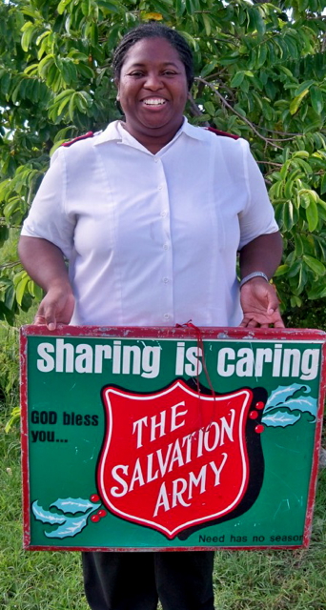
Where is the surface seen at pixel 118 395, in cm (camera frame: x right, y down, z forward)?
(-9, 19, 154)

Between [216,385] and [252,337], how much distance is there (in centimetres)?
13

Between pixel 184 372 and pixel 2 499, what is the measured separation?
5.66 feet

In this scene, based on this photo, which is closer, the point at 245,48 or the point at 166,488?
the point at 166,488

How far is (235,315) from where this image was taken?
178 cm

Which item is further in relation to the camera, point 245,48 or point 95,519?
point 245,48

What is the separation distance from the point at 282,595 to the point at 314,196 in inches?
52.3

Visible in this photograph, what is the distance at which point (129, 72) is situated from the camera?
1.64 metres

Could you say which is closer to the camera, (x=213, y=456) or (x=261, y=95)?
(x=213, y=456)

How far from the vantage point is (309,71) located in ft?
9.04

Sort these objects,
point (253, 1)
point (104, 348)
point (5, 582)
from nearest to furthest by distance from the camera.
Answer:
1. point (104, 348)
2. point (5, 582)
3. point (253, 1)

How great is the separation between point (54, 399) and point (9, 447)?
6.30ft

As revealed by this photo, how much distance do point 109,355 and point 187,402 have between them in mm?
196

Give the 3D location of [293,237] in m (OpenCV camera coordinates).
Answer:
(0.46, -0.24, 2.56)

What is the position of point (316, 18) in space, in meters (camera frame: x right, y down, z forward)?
(0.61, -1.14, 2.89)

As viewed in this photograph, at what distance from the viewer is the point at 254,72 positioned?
8.61ft

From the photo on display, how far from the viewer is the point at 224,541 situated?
1636mm

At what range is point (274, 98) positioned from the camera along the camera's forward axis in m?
2.76

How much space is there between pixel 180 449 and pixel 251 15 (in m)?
1.66

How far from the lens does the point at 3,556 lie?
2.61m

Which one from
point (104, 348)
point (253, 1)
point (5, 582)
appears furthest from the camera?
point (253, 1)

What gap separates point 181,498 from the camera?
5.25 ft

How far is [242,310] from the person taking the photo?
1.76 meters
